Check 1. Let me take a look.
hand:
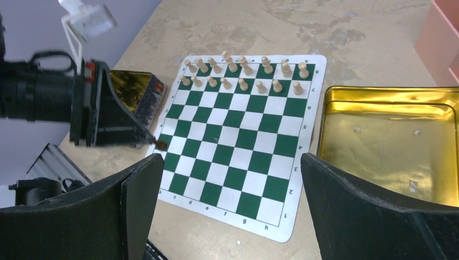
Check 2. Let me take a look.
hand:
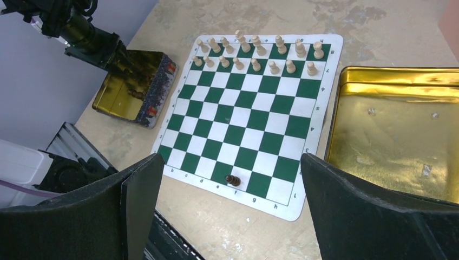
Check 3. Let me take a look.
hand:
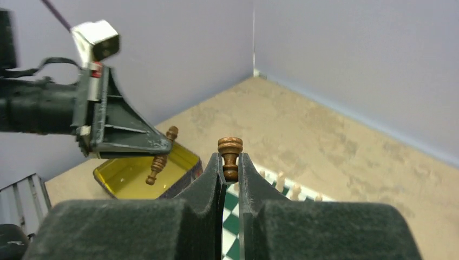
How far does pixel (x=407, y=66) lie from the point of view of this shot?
~517 millimetres
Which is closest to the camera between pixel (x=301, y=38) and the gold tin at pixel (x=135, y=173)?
The gold tin at pixel (x=135, y=173)
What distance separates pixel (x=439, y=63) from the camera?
~472 millimetres
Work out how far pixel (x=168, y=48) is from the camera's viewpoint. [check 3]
~634 millimetres
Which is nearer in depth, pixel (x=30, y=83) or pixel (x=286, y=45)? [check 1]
Pixel (x=30, y=83)
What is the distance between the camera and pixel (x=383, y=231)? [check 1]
~67 millimetres
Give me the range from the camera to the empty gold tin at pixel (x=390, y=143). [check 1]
~340 millimetres
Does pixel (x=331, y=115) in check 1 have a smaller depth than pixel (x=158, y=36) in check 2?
Yes
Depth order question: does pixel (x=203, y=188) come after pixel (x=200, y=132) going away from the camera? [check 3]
No
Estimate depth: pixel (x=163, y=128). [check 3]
~669 millimetres
